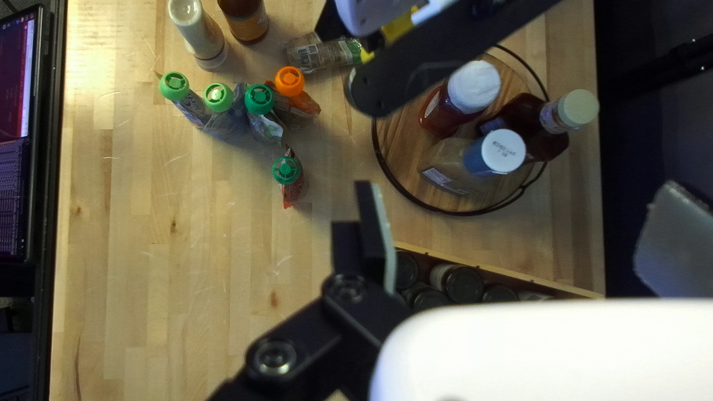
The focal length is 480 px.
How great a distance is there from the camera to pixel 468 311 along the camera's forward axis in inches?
3.81

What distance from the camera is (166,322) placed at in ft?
2.133

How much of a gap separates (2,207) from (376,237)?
721 millimetres

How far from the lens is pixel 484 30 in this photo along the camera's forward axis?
0.260m

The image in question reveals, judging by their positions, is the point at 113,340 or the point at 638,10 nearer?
the point at 113,340

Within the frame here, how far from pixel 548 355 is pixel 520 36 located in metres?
0.717

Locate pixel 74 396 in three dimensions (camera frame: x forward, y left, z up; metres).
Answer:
(0.634, 0.384, -0.267)

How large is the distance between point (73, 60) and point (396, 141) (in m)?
0.474

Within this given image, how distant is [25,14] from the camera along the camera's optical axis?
25.65 inches

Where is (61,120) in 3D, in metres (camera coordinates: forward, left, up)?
(0.652, 0.418, 0.113)

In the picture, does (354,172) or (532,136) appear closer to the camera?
(532,136)

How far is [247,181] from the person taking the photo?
0.671m

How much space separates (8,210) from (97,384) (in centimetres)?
27.1

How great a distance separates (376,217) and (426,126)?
1.757 ft

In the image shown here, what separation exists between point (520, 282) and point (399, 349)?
1.949ft

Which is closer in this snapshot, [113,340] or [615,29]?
[113,340]

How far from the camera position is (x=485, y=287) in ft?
1.997

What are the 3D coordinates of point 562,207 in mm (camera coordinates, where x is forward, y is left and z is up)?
(708, -290, -10)

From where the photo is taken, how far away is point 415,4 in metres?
0.343

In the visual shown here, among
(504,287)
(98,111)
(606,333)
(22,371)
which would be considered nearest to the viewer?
(606,333)

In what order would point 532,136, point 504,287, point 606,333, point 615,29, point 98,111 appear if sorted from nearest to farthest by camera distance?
point 606,333 < point 532,136 < point 504,287 < point 98,111 < point 615,29

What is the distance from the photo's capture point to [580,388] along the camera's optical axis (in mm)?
76

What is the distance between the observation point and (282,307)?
2.184 feet
